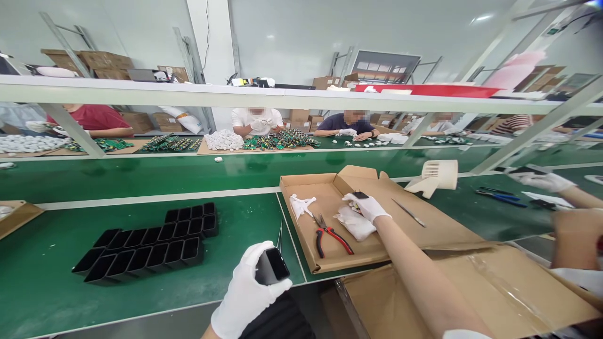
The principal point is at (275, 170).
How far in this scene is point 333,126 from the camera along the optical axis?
136.5 centimetres

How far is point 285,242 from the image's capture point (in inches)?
16.35

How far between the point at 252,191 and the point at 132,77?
54.8cm

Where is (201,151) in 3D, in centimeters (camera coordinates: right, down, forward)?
(-45.4, -15.6, 92.1)

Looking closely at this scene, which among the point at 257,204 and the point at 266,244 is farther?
the point at 257,204

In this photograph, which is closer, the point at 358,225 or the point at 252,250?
the point at 252,250

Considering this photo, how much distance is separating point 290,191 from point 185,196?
1.344 ft

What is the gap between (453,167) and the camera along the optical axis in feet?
1.840

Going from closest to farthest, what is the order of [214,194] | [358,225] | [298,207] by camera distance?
[358,225]
[298,207]
[214,194]

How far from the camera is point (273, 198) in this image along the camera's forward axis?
1.908 feet

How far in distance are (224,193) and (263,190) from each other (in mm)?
163

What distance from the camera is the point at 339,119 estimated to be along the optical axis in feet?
4.393

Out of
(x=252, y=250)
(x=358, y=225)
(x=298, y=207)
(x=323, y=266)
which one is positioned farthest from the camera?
(x=298, y=207)

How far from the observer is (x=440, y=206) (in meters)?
0.603

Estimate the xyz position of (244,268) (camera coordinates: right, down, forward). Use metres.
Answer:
(-0.050, 0.208, 0.239)

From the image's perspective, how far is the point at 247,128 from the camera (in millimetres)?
1097

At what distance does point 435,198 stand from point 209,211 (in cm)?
89.5

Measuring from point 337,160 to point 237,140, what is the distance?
106.7cm

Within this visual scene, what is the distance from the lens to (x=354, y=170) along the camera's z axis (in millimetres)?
661

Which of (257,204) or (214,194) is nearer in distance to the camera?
(257,204)

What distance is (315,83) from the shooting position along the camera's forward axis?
2.734m

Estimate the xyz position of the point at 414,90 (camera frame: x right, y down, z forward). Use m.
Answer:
(0.462, -0.351, 0.495)

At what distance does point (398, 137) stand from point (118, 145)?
83.00 inches
